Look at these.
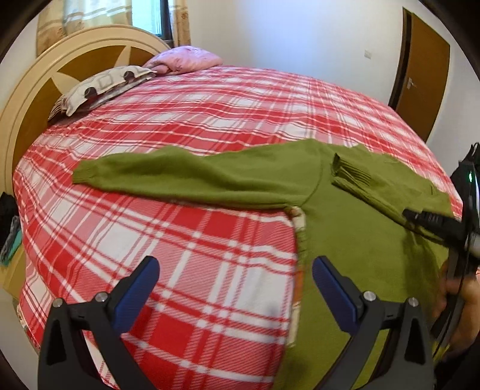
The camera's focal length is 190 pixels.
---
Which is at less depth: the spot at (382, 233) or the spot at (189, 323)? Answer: The spot at (189, 323) is in front.
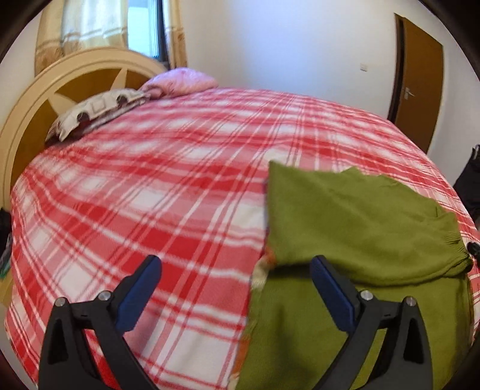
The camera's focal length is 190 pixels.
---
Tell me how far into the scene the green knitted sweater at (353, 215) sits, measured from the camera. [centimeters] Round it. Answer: It's about 20 cm away.
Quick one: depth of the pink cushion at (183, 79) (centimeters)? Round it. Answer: I'd estimate 105 cm.
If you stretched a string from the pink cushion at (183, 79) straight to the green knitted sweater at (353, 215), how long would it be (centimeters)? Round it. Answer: Approximately 134 cm.
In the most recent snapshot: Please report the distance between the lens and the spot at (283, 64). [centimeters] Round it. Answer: The camera is 160 cm from the spot at (283, 64).
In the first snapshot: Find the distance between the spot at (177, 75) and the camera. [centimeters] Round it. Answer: Roughly 87 cm from the viewpoint.
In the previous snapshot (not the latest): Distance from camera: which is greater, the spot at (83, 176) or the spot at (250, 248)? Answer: The spot at (83, 176), by depth.
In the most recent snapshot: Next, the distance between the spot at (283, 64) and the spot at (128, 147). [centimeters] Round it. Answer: About 205 cm apart.
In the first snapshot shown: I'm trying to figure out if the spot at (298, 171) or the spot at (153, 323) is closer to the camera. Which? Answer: The spot at (153, 323) is closest.
